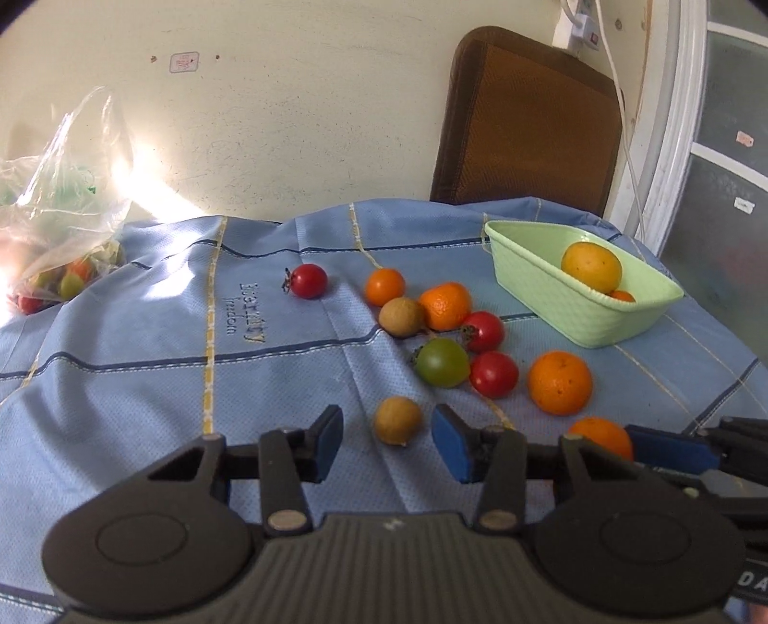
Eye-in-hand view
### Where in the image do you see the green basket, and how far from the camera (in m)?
(586, 317), 0.24 metres

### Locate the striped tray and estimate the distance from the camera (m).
No striped tray in view

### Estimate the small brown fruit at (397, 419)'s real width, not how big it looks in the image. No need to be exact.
Approximately 0.02 metres

